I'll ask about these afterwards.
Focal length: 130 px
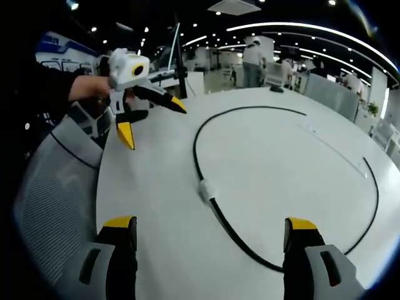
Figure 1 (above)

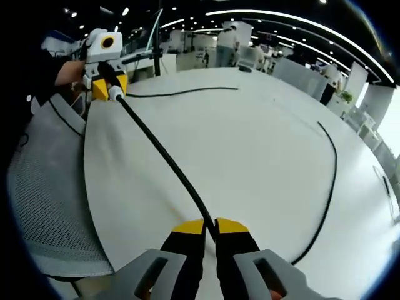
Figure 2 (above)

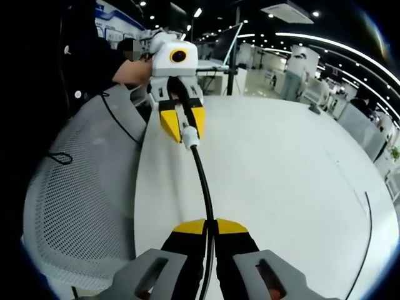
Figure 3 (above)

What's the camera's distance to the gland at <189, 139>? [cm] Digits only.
15.9
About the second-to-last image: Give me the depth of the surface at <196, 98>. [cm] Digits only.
38.4
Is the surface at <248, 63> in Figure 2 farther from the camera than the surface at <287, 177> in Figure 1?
yes
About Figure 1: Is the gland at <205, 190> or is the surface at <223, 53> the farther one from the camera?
surface at <223, 53>
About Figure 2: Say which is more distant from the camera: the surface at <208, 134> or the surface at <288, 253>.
surface at <208, 134>
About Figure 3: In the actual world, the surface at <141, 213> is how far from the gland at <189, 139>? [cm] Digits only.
15.0
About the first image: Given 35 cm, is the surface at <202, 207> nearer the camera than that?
yes
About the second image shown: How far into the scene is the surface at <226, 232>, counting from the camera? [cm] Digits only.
7.9
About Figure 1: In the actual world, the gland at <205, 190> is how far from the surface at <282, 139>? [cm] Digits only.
24.8
